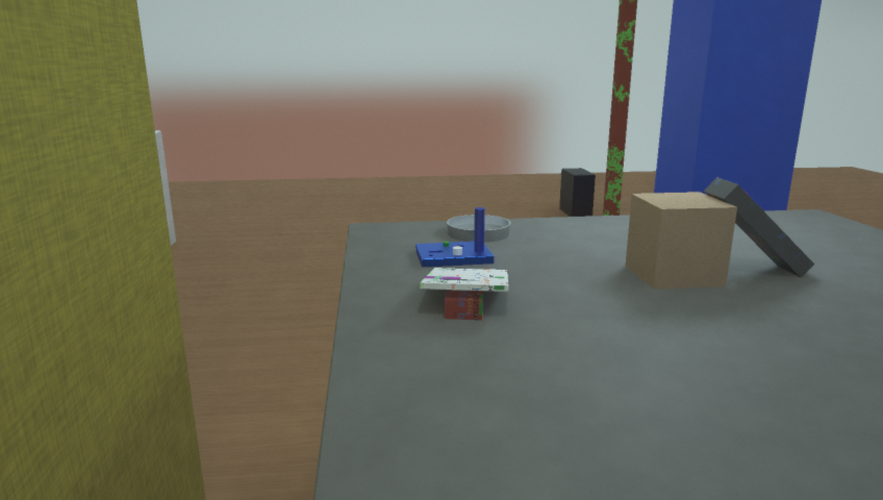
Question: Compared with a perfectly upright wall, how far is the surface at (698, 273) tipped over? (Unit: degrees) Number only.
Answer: 0

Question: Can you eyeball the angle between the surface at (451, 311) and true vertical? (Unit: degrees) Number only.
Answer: 0

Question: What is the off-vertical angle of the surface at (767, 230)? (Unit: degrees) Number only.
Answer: 0

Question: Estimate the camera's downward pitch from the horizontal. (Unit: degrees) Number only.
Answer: 17

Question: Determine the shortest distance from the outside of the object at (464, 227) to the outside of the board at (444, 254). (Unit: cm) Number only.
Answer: 3.3

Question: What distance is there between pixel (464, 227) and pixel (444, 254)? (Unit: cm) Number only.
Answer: 19.4

